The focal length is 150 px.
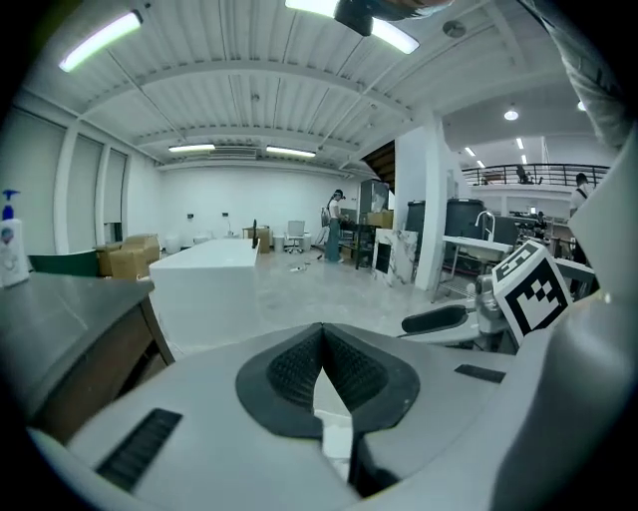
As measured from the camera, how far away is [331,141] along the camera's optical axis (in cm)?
312.3

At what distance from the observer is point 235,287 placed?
0.854 m

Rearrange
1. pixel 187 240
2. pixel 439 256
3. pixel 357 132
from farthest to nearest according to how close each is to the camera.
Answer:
1. pixel 187 240
2. pixel 357 132
3. pixel 439 256

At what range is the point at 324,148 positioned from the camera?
11.762 feet

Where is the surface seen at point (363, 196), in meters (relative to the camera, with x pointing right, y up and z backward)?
(1.155, 1.444, -3.773)

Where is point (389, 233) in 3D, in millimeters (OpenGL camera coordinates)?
(1001, 257, -2050)

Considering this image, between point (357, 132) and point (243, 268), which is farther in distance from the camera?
point (357, 132)

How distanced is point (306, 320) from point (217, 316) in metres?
0.713

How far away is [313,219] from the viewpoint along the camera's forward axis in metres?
4.969

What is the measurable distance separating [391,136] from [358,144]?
1097 mm

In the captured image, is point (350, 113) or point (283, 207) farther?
point (283, 207)

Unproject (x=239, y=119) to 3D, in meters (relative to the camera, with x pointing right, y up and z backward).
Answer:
(-1.572, 2.602, -2.213)

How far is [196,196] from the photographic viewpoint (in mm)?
3686

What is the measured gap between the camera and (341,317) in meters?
1.313

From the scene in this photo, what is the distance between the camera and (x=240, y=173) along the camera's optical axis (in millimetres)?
3988

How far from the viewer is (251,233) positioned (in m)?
3.641

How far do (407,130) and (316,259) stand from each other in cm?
324.6

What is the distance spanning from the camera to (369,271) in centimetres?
275.0

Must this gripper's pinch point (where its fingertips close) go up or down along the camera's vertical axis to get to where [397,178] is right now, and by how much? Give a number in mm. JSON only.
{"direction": "up", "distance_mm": 1480}

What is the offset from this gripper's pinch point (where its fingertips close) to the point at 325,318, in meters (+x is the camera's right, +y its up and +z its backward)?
(0.046, -0.560, -1.185)

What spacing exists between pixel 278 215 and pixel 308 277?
297.3 centimetres

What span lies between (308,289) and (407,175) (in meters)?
2.827

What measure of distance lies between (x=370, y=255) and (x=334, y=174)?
3.239 meters

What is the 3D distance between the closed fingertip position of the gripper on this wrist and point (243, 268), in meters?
0.880

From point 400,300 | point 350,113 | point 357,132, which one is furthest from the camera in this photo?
point 357,132

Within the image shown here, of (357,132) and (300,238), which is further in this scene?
(300,238)

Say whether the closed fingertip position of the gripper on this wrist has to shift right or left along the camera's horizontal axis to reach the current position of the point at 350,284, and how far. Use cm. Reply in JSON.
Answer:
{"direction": "right", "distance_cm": 43.3}
